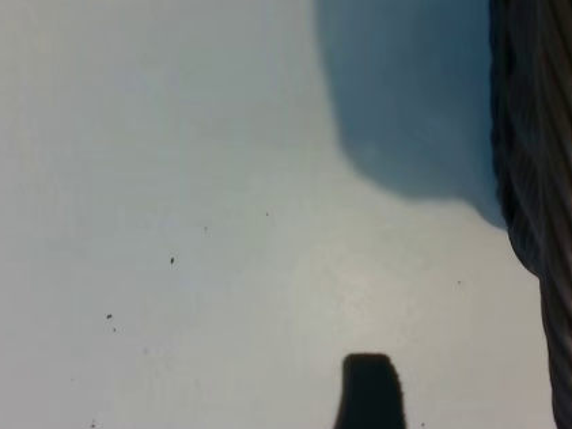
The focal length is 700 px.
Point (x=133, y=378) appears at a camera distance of 197mm.
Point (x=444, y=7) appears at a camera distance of 183mm.
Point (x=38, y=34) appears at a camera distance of 164mm.
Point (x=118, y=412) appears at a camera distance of 199mm.
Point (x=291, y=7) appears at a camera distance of 175mm.
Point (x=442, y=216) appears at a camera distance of 201mm.
